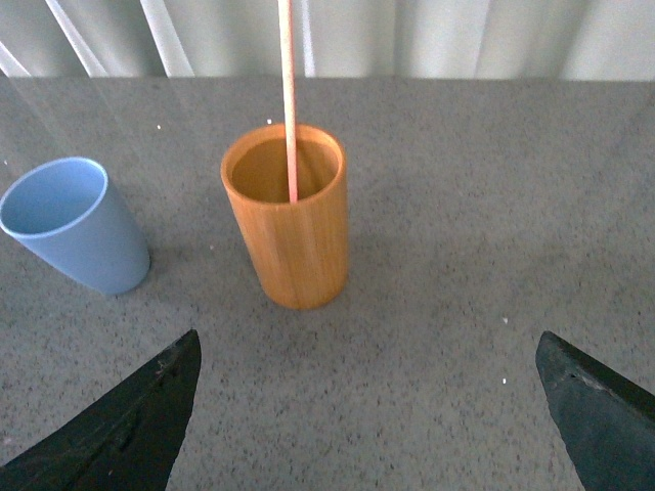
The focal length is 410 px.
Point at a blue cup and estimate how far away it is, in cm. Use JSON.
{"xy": [64, 210], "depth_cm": 33.2}
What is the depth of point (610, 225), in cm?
37.0
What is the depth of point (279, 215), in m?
0.24
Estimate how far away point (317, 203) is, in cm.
24.2
